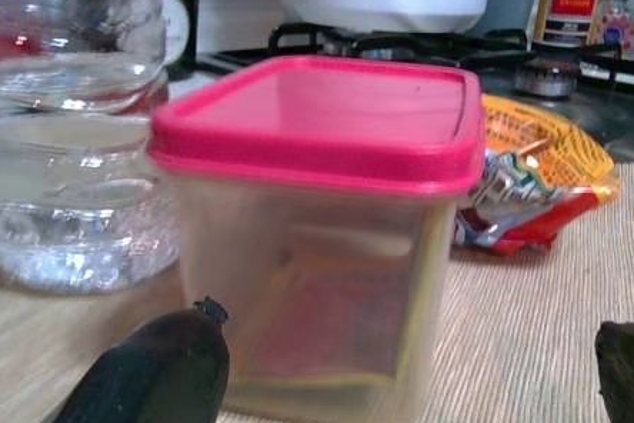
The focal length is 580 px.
width of the pink-lidded container near (320, 170) more than 3 cm? Reply YES or NO.
Answer:
YES.
If the pink-lidded container near (320, 170) marks the destination, how far should the pink lid near (414, 143) travel left/right, up/down and forward/back as the camera sees it?
Answer:
Left 1.7 cm, then down 0.4 cm, then forward 0.3 cm.
